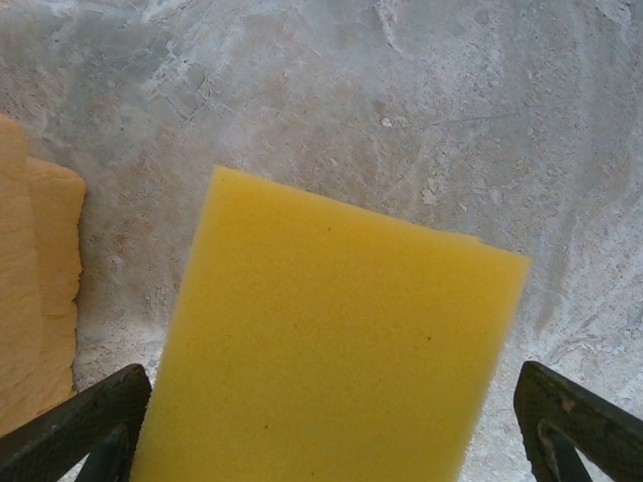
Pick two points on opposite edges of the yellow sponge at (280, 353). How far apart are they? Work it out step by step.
Physical size: about 6.4 cm
Opposite edges: (172, 323), (480, 409)
Size in the image = sqrt((480 - 172)^2 + (409 - 323)^2) = 320 px
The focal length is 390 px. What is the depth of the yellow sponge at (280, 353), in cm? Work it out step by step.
Depth = focal length * physical size / size in the image = 390 * 6.4 / 320 = 7.8 cm
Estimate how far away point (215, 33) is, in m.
0.131
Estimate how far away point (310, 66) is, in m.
0.133
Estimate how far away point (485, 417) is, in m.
0.144
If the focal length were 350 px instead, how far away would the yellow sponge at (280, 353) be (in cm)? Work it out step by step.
Depth = focal length * physical size / size in the image = 350 * 6.4 / 320 = 7.0 cm
